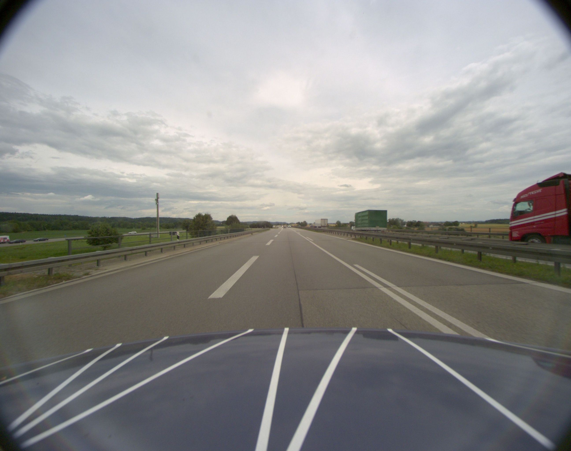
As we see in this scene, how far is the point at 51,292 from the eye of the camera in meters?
5.57

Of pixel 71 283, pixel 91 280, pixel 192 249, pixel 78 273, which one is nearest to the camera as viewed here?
pixel 71 283

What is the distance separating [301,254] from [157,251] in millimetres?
7813

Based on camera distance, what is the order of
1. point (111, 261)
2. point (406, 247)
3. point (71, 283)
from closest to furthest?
point (71, 283), point (111, 261), point (406, 247)

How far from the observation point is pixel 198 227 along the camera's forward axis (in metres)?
63.6

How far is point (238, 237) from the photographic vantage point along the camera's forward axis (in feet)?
90.1

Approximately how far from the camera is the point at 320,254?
10.9 meters

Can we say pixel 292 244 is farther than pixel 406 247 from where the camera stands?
Yes

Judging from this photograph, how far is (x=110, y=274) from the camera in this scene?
748cm

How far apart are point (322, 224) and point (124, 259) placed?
69173 mm

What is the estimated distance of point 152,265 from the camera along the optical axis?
9.31 meters

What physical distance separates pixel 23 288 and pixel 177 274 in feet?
12.1

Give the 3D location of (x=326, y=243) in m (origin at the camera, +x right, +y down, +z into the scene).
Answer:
(3.41, 1.31, 17.04)

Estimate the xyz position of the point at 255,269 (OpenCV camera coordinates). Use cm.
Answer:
(-121, 161, 781)

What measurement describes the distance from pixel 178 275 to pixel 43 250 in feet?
314

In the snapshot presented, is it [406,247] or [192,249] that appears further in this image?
[192,249]

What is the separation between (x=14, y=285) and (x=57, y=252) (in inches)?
3437

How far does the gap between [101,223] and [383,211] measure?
80.7m

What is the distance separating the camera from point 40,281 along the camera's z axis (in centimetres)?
603

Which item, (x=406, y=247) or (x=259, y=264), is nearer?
(x=259, y=264)

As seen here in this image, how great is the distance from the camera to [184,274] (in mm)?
7213

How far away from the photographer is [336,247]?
13.5 metres

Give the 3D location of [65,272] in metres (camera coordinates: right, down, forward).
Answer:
(-8.13, 1.66, 7.38)
